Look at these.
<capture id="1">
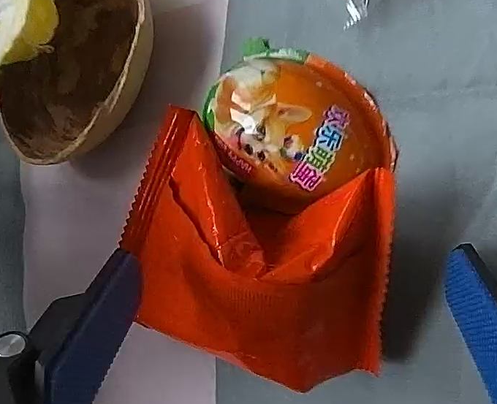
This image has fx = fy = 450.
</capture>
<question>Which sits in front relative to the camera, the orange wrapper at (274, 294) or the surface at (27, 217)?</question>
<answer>the orange wrapper at (274, 294)</answer>
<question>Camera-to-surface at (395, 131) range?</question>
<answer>around 5.4 inches</answer>
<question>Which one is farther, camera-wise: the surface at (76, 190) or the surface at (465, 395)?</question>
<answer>the surface at (76, 190)</answer>
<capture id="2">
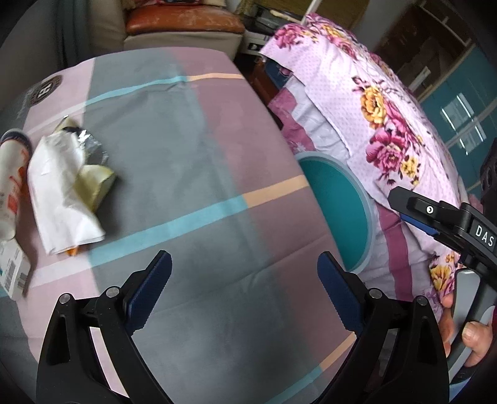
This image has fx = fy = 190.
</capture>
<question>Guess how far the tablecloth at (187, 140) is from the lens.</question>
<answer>around 7.6 inches</answer>
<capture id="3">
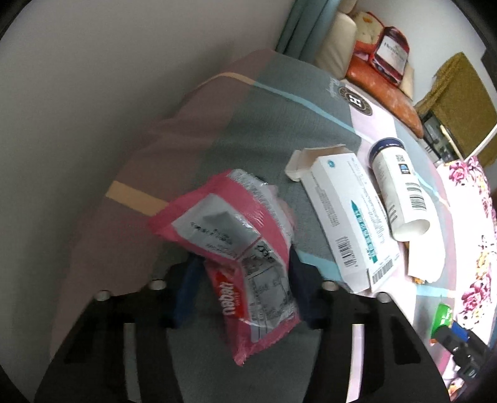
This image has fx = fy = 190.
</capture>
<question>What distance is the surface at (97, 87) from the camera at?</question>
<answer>around 4.5 inches</answer>
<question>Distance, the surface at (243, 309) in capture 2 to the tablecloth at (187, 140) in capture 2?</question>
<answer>around 7.0 inches</answer>
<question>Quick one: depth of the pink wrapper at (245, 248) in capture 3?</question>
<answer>around 3.6 inches</answer>
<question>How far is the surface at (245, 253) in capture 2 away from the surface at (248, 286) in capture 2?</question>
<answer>around 1.2 inches</answer>
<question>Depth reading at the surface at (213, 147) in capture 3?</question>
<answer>around 6.5 inches</answer>
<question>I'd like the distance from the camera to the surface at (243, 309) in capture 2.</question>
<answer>around 5.8 inches</answer>
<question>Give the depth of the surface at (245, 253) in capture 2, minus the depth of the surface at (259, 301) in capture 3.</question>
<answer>3.1 inches</answer>
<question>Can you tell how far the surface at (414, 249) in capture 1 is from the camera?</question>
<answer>around 5.2 inches</answer>
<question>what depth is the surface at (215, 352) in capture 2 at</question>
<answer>around 4.9 inches</answer>
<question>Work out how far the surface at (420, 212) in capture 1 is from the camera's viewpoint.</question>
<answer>around 5.2 inches</answer>
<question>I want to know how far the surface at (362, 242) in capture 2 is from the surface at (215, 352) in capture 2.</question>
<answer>around 13.4 inches</answer>
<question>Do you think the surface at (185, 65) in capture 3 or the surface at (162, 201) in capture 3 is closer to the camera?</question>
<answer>the surface at (162, 201) in capture 3</answer>
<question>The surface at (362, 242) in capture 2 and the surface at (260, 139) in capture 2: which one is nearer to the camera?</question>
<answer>the surface at (260, 139) in capture 2</answer>
